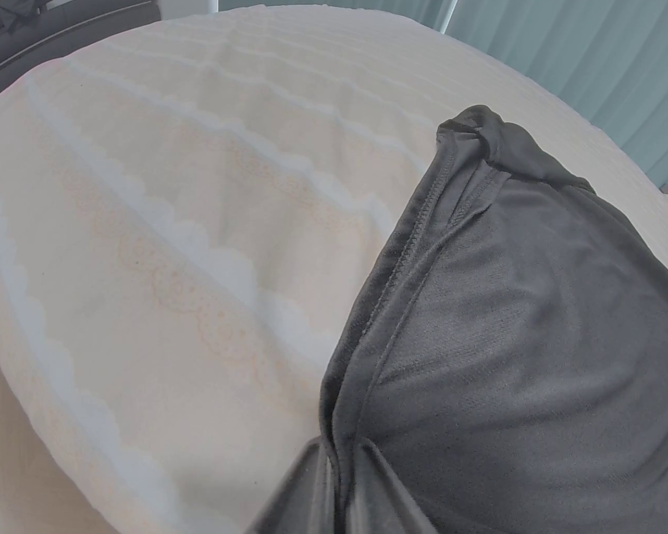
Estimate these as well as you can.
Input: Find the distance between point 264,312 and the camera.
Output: Approx. 0.101 metres.
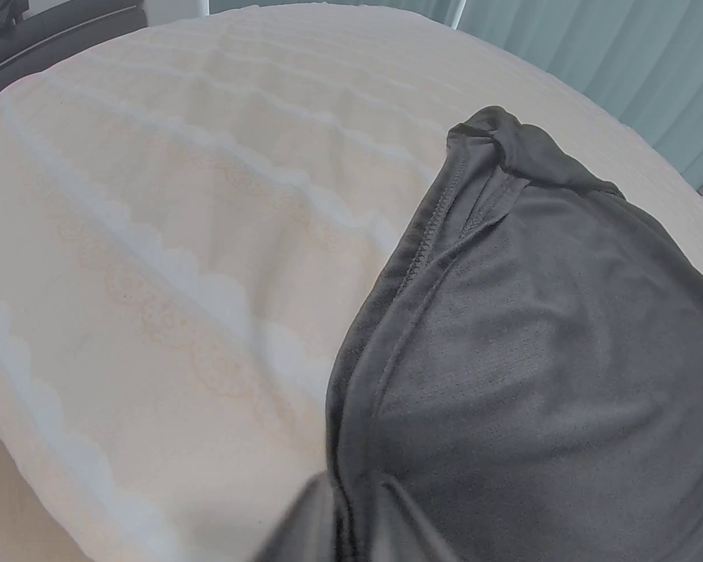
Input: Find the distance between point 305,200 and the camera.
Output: Approx. 0.149 metres.
